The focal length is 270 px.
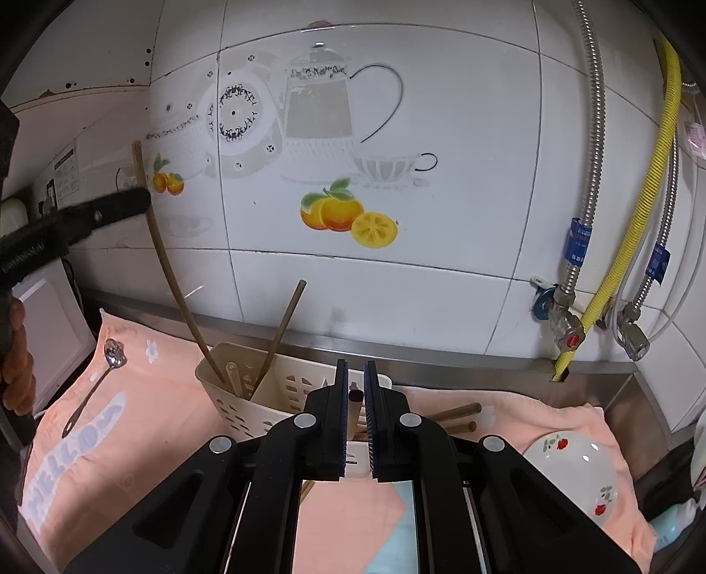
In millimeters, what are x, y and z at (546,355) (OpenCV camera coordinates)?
(266, 75, 297)

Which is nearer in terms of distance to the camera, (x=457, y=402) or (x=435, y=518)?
(x=435, y=518)

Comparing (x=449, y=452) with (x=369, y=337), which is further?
(x=369, y=337)

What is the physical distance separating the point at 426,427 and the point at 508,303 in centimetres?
25.3

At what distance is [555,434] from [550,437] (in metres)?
0.010

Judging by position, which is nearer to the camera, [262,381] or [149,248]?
[262,381]

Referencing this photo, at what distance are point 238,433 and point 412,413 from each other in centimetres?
29.3

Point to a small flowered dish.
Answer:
(569, 468)

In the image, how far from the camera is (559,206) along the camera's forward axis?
0.204 meters

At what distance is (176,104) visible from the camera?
21.1cm

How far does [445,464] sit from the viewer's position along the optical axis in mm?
61

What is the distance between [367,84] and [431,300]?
23.2 cm

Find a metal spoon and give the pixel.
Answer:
(95, 388)

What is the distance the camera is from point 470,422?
0.327 metres

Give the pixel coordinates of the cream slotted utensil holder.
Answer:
(247, 397)

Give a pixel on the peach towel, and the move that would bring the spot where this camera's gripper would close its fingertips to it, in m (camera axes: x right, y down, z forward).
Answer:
[167,424], offset (-0.285, 0.154, 0.188)

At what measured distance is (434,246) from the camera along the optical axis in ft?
0.852

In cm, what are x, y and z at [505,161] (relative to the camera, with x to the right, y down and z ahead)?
(14.2, -12.9, 19.9)

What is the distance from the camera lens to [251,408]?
22.6 cm

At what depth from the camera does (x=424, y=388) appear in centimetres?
32.5

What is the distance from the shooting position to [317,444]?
0.072 m
